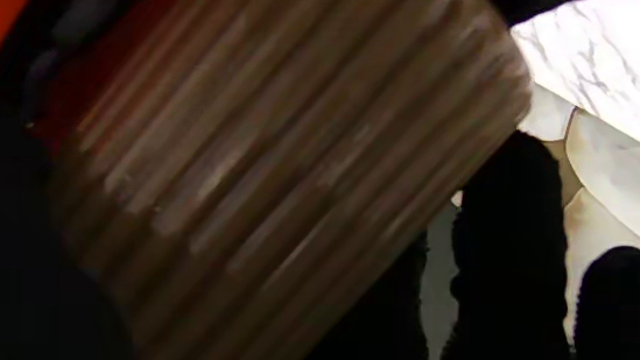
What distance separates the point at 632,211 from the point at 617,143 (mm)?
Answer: 72 mm
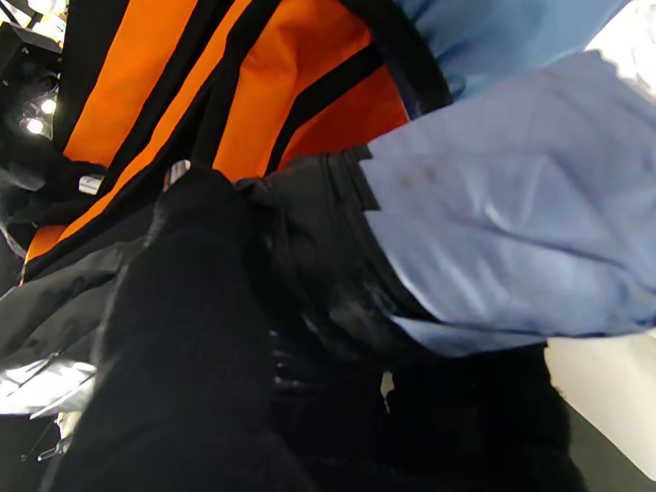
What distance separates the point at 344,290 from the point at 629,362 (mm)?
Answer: 612 mm
